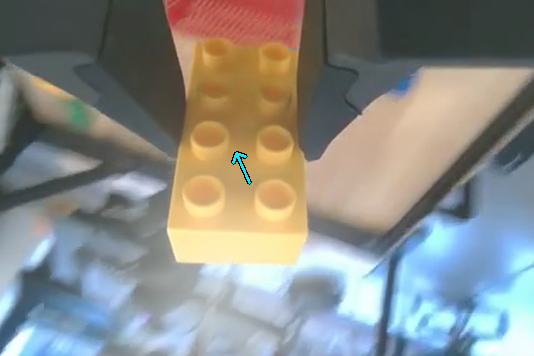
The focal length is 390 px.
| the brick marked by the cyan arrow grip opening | 3.1 centimeters |
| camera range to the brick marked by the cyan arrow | 9.6 centimeters |
